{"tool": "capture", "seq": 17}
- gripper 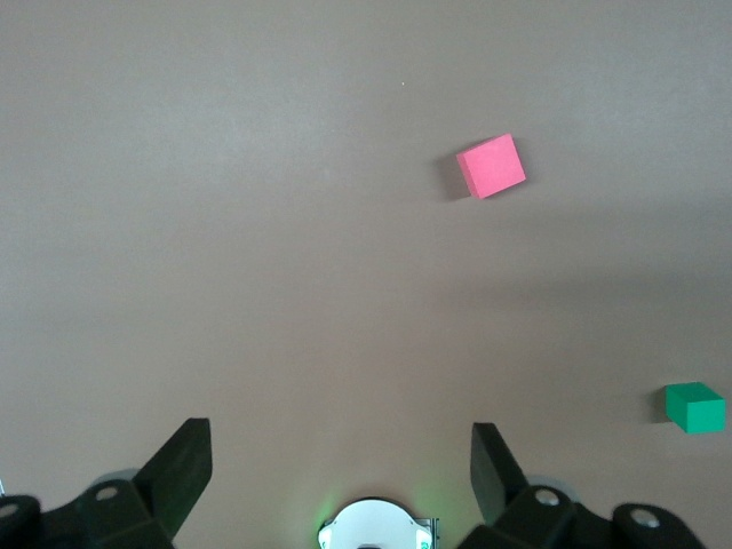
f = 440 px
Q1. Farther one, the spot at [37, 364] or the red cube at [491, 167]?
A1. The spot at [37, 364].

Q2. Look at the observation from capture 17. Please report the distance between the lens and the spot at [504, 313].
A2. 63.8 cm.

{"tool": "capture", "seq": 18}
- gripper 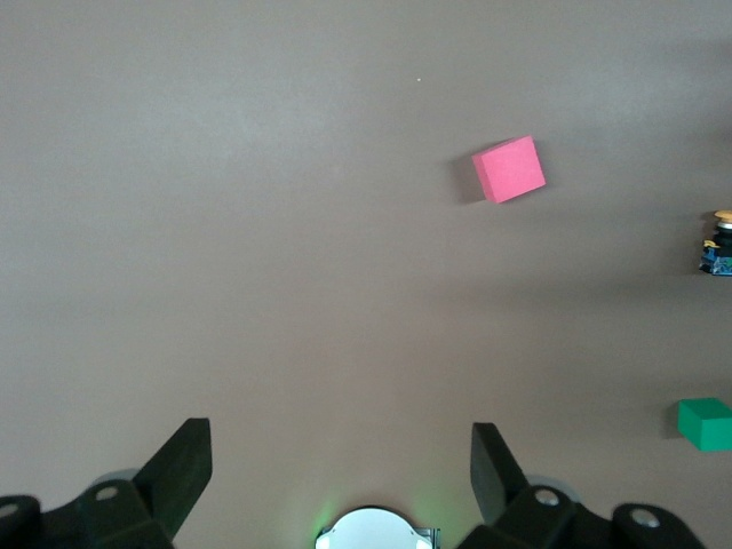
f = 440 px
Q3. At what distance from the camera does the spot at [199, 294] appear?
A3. 63.2 cm.

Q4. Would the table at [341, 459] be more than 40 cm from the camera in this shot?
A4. Yes.

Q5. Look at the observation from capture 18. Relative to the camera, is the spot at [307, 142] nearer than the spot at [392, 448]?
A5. Yes.

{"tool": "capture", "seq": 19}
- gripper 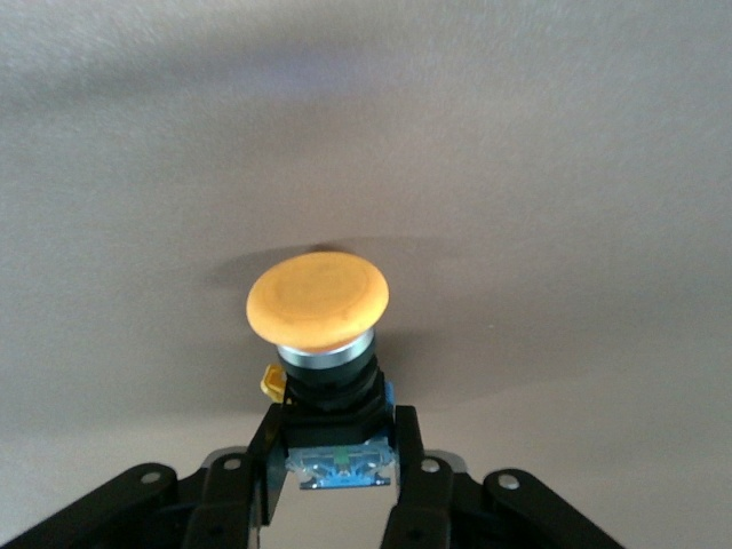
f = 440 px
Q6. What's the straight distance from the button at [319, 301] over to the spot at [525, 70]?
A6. 7.9 cm.

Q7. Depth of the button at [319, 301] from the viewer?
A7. 11.3 cm.

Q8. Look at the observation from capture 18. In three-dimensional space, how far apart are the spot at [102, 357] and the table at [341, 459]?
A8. 39.7 cm.

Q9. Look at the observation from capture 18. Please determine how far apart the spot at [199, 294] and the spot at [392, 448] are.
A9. 37.0 cm.

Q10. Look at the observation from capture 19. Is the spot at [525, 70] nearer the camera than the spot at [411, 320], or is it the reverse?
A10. The spot at [525, 70].

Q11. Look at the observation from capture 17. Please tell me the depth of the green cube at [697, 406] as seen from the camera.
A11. 60.3 cm.

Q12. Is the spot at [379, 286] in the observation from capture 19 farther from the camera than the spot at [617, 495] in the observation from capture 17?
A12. No.

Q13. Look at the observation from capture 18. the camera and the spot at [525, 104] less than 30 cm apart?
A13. No.

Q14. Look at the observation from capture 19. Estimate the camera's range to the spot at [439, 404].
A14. 17.6 cm.

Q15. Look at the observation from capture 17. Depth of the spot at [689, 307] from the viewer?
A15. 61.9 cm.

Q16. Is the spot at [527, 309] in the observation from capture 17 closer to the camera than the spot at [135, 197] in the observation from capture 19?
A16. No.

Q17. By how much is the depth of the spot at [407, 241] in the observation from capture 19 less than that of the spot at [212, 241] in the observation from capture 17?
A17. 49.8 cm.

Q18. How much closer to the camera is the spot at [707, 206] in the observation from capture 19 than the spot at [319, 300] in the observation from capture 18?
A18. 49.0 cm.

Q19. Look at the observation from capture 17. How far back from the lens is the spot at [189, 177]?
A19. 61.5 cm.

